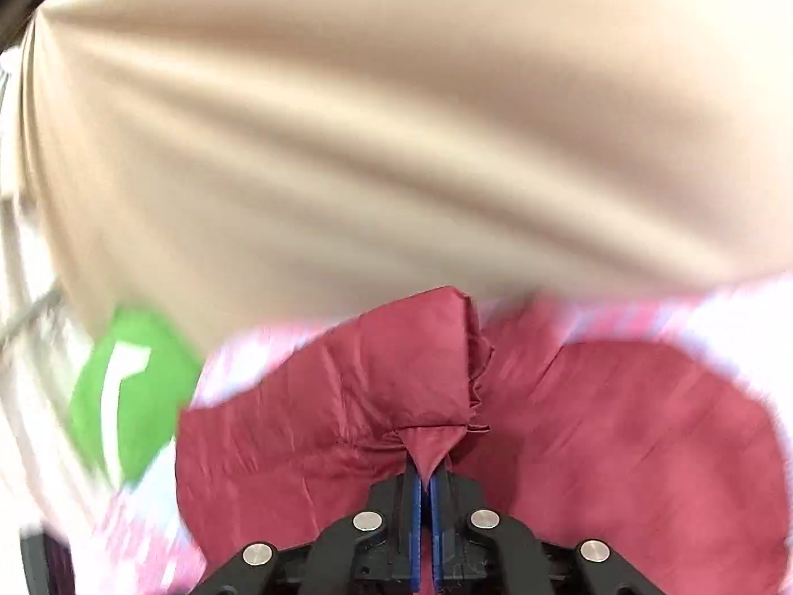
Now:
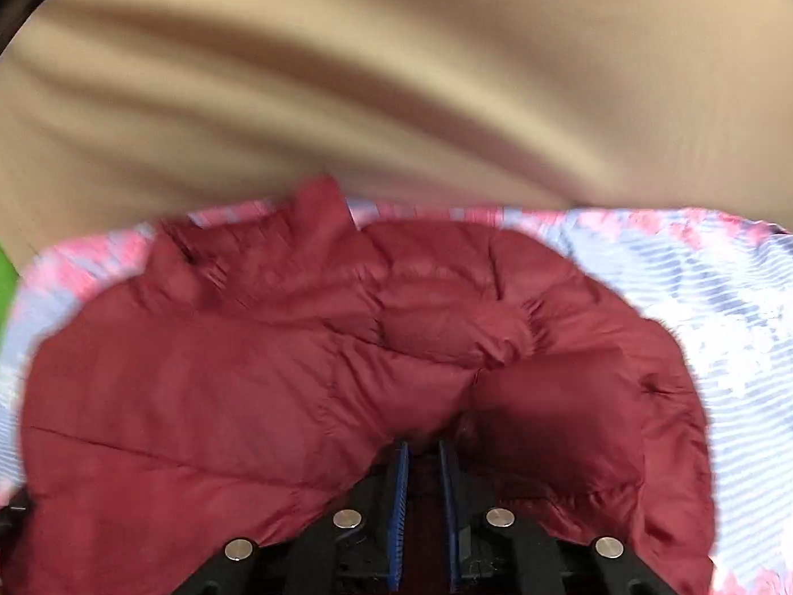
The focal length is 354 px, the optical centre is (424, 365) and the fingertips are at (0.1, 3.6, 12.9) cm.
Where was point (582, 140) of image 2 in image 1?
[694, 236]
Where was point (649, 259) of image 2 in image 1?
[753, 325]
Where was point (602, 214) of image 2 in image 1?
[729, 291]
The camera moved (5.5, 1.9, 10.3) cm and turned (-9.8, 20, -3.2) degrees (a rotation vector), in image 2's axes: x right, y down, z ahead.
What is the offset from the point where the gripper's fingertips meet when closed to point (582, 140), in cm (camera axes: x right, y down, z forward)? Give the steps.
Same point in image 1: (694, 236)
Lens distortion: too large to triangulate
Estimated depth ≈ 20.4 cm
Right of the camera ≈ 11.7 cm
Down from the camera ≈ -16.7 cm
From the fingertips = (right, down, depth) − fingertips = (11.7, -16.7, 20.4) − (0.1, 3.6, 12.9) = (11.6, -20.3, 7.5) cm
Would closing now pinch that exact spot? no
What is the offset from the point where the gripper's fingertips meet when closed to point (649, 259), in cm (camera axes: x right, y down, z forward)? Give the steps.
Same point in image 1: (753, 325)
Lens distortion: too large to triangulate
Estimated depth ≈ 22.7 cm
Right of the camera ≈ 17.6 cm
Down from the camera ≈ -8.3 cm
From the fingertips = (right, down, depth) − fingertips = (17.6, -8.3, 22.7) − (0.1, 3.6, 12.9) = (17.5, -11.9, 9.8) cm
Would closing now pinch that exact spot? no
